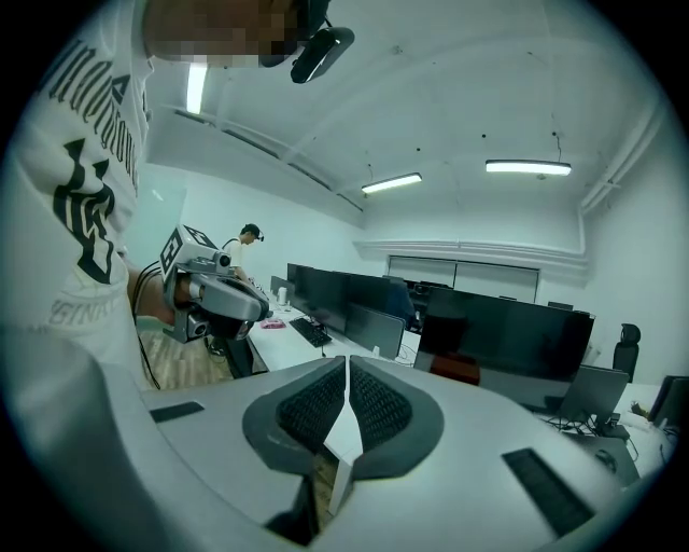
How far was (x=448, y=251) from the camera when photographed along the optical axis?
3158 millimetres

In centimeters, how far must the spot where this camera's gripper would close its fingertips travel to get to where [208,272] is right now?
22.2

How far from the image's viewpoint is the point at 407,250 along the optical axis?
3777 millimetres

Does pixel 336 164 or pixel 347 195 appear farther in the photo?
pixel 347 195

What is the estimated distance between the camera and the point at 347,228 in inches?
178.81

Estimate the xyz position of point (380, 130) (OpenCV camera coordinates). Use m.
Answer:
(0.533, -2.369, 2.122)

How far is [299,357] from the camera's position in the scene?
0.797 m

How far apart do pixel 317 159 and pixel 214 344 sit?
3.869 metres

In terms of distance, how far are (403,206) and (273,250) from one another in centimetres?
333.5

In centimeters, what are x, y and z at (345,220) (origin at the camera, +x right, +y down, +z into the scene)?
(-8.1, -157.4, 447.8)

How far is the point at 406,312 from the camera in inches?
59.01

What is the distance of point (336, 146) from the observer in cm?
265.3

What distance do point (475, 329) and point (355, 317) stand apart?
2.392 feet

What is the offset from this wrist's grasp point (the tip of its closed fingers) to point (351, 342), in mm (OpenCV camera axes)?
(32, 404, 973)

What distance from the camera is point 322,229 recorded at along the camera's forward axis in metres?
3.922

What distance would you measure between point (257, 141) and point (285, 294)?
3.309m

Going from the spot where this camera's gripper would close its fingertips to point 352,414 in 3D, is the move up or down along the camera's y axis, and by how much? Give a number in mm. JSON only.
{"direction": "down", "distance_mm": 430}

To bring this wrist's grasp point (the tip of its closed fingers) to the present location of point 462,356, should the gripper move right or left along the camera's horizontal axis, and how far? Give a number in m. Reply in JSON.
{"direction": "right", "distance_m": 0.424}

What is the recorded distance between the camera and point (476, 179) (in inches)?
95.59

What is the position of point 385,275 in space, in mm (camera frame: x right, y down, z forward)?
(1038, -17, 4379)

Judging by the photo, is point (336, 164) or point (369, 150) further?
point (336, 164)

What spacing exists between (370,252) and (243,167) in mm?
3843

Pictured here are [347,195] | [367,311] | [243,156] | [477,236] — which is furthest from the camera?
[347,195]

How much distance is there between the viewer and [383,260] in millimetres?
4584

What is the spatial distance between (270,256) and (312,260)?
1.008 m

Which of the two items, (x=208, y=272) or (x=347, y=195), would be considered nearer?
(x=208, y=272)

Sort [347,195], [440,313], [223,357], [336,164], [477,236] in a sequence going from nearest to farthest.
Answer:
[440,313]
[223,357]
[477,236]
[336,164]
[347,195]
